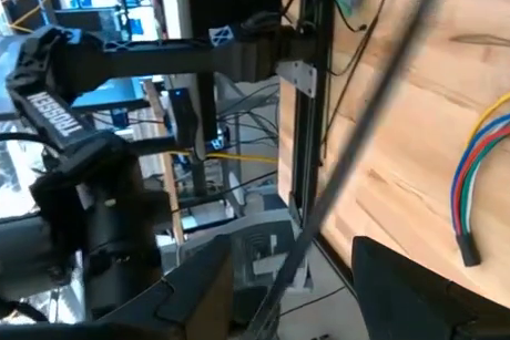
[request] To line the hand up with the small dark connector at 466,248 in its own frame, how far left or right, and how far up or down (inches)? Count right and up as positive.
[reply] 7.9, -5.5
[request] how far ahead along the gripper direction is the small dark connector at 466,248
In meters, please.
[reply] 0.244
